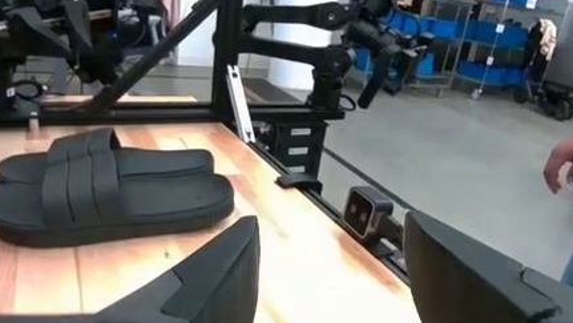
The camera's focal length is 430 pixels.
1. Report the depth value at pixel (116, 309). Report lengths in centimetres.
6.2
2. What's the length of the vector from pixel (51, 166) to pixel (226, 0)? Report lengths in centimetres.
44.7
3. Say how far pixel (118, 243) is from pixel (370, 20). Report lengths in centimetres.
68.3
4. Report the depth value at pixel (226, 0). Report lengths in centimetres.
75.8
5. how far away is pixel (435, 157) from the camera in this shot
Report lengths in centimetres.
357.8
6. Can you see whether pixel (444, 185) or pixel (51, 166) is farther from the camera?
pixel (444, 185)
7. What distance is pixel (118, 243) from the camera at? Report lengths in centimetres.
41.5
